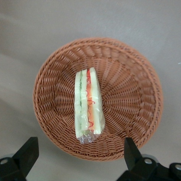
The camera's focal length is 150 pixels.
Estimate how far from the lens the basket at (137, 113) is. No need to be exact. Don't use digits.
fourteen inches

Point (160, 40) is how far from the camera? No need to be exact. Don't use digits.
thirteen inches

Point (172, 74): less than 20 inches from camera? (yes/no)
yes

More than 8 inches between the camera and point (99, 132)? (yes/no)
yes

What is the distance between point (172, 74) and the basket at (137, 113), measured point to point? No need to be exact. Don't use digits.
five inches

